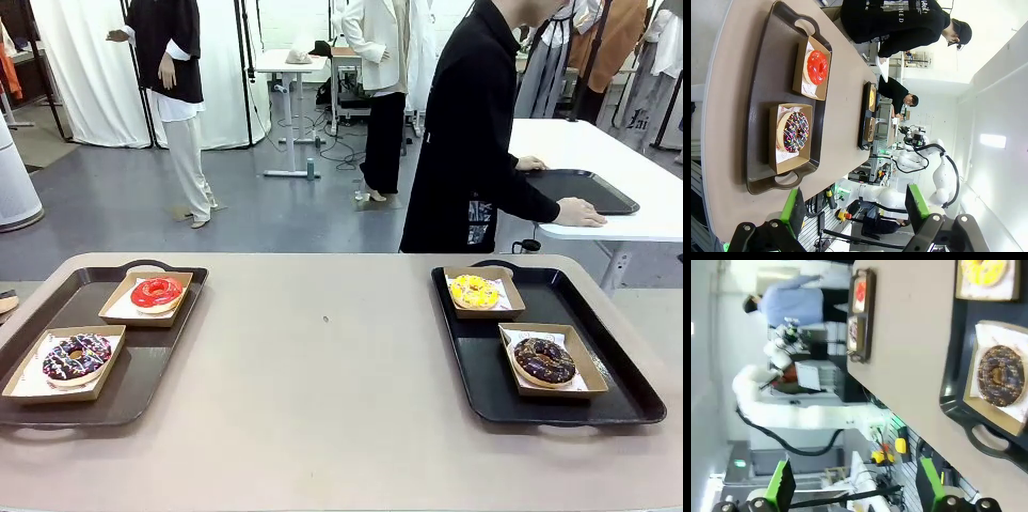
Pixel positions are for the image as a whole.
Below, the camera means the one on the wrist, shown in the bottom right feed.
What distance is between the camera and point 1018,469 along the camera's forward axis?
290 mm

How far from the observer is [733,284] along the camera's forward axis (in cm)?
351.0

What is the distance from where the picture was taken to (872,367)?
89.7cm

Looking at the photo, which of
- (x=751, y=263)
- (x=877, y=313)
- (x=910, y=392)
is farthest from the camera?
(x=751, y=263)

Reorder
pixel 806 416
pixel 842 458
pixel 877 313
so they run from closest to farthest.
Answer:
pixel 877 313, pixel 806 416, pixel 842 458

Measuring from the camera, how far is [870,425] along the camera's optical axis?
109.8 centimetres

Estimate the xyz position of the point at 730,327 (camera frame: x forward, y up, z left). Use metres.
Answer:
(3.647, 1.096, 2.298)

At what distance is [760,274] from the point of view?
364.3 cm

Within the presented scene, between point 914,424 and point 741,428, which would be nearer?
point 914,424

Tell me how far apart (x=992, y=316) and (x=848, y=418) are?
83.1 centimetres

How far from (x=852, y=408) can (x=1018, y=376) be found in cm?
87.7

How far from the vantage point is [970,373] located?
0.376m

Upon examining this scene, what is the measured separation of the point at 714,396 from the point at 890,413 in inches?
140.99

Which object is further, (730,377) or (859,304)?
(730,377)

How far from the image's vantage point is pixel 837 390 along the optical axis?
2.079 meters

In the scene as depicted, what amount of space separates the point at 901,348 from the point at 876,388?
0.737 feet

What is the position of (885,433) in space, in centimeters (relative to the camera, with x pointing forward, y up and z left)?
(108.7, -22.8, -12.3)

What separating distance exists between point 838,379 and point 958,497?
1.928 metres

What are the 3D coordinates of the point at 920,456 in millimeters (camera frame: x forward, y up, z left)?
(808, -259, -226)

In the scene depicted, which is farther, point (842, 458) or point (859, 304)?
point (842, 458)

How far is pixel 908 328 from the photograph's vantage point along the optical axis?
2.066 ft

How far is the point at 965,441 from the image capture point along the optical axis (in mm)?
419

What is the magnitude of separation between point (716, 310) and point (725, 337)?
0.536 m
